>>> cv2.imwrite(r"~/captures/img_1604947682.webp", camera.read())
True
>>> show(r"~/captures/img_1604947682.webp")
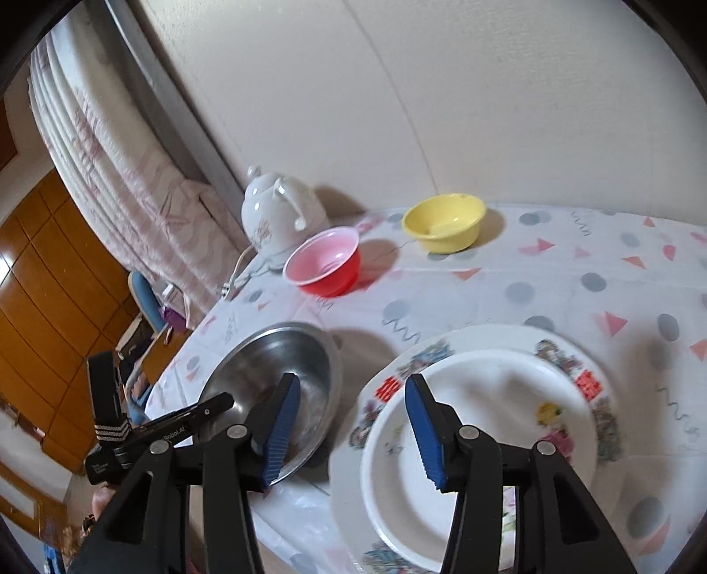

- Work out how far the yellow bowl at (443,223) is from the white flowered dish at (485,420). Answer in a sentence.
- The estimated distance from the white flowered dish at (485,420) to the yellow bowl at (443,223) is 0.295 m.
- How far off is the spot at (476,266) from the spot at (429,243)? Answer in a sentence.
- The segment joining the spot at (429,243) and the spot at (476,266) has a length of 0.066 m.
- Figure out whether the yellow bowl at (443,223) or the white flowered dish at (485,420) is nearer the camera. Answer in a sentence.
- In this photo, of the white flowered dish at (485,420) and the yellow bowl at (443,223), the one closer to the camera is the white flowered dish.
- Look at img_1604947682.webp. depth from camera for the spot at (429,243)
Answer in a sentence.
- The spot at (429,243) is at a depth of 0.321 m.
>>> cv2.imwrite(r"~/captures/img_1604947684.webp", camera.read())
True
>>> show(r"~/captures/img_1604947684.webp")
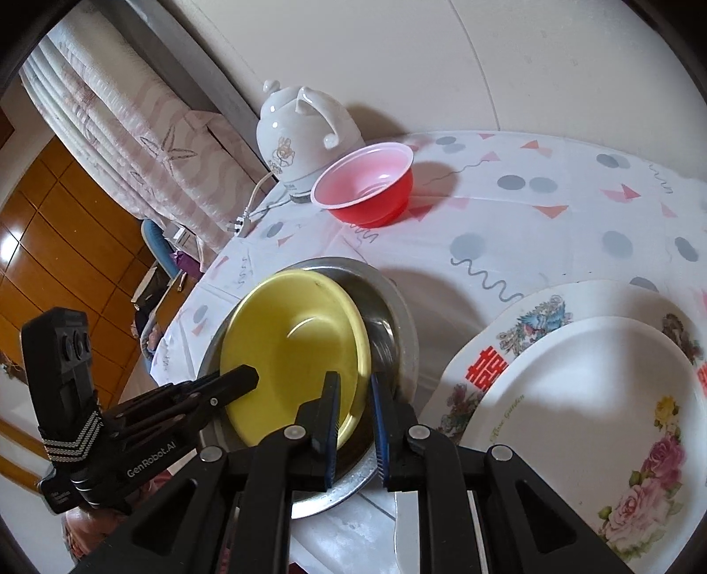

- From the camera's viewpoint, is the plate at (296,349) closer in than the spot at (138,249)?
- Yes
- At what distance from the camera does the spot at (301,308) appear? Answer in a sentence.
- Along the camera's viewing axis, the spot at (301,308) is 0.190 m out.
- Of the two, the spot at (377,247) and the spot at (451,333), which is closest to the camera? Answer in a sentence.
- In this photo, of the spot at (377,247) and the spot at (451,333), the one closer to the camera is the spot at (451,333).
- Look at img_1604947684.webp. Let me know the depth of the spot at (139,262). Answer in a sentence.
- The distance between the camera and the spot at (139,262) comes out to 2.325 m.
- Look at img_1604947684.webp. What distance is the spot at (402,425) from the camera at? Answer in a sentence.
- The distance between the lens and the spot at (402,425) is 0.085 m.
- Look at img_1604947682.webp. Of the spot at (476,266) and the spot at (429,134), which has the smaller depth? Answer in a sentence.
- Of the spot at (429,134) and the spot at (476,266), the one nearer the lens is the spot at (476,266).
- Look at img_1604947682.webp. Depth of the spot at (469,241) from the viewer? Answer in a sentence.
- Seen from the camera, the spot at (469,241) lies at a depth of 0.308 m.
